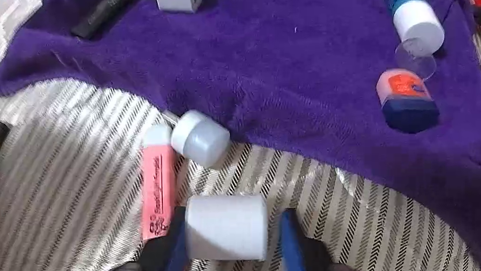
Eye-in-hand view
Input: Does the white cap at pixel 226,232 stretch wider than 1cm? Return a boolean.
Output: true
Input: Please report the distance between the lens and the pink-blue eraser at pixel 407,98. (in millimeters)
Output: 138mm
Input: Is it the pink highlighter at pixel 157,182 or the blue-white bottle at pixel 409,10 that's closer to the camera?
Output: the pink highlighter
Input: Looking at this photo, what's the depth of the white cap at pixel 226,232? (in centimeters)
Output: 10.3cm
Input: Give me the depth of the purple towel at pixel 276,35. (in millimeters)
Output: 188mm
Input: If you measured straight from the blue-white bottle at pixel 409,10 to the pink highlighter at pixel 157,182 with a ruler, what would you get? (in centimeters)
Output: 20.2cm
